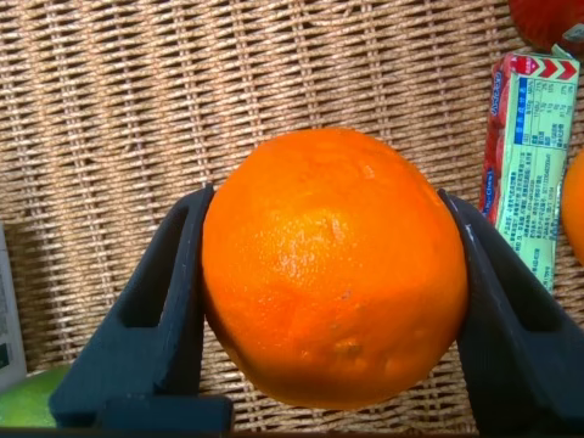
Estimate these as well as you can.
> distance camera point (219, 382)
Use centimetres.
Roughly 18.7 centimetres.
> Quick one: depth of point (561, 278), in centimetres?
Roughly 17.8 centimetres.
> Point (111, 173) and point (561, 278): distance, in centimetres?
Roughly 21.6 centimetres.
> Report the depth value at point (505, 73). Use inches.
Roughly 6.5 inches.
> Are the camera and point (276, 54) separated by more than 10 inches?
No.
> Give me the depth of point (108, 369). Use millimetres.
Roughly 68 millimetres.
